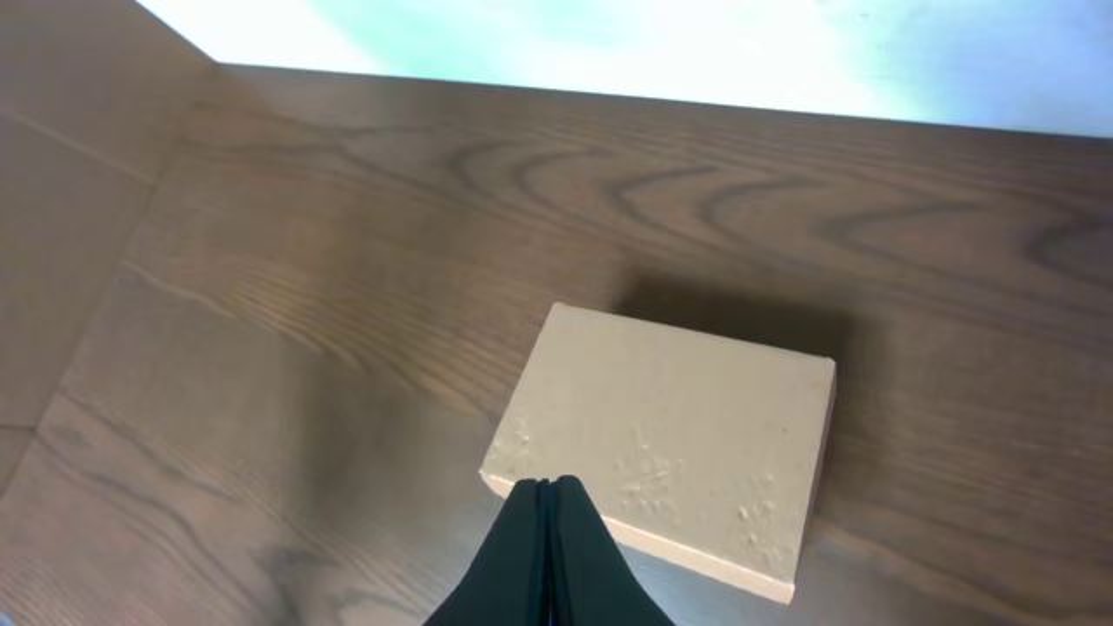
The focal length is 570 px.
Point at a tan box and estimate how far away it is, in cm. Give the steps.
Location: (658, 409)
Edge pixels: (503, 418), (813, 482)
Size in pixels = sqrt((813 - 503)^2 + (482 - 418)^2) = 317 px
Real size: about 20.4 cm
Depth = focal length * real size / size in pixels = 570 * 20.4 / 317 = 36.7 cm
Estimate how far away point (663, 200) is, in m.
0.528
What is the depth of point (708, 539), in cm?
33.7
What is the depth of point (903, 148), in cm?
45.9
